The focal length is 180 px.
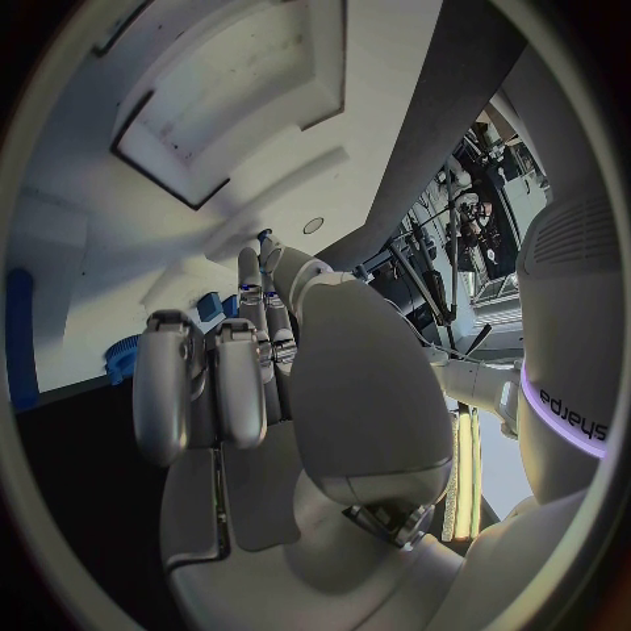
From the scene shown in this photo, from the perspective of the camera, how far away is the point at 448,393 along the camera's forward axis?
0.368 metres

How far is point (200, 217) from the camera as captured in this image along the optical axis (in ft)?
0.271

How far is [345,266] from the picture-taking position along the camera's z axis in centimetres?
49.0

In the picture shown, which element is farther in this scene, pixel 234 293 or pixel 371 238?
pixel 371 238

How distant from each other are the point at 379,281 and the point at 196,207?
4.979 ft

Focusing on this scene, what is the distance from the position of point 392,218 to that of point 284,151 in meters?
0.305

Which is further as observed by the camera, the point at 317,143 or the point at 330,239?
the point at 330,239

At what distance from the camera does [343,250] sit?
33.7 centimetres

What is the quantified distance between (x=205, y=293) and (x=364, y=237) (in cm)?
29.6

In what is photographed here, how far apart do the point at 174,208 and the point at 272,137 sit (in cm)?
5.7

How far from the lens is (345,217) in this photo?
19.3cm

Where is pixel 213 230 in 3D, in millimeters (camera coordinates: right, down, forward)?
(-62, -43, 98)

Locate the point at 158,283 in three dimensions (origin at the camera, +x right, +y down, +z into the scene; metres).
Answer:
(-0.111, -0.018, 0.100)

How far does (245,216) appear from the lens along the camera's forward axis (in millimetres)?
101

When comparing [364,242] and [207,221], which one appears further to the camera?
[364,242]

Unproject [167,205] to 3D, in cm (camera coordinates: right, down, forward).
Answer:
(-6.8, -4.2, 6.2)

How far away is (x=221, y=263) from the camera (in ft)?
0.415

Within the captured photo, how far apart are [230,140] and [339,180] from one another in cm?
10.0

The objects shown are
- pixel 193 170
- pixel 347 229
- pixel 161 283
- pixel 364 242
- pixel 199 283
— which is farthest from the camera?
pixel 364 242

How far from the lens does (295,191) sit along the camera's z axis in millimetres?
103

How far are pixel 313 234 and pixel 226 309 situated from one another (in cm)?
12.0

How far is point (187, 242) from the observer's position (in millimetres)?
91

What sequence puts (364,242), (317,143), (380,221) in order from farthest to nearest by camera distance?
(364,242), (380,221), (317,143)
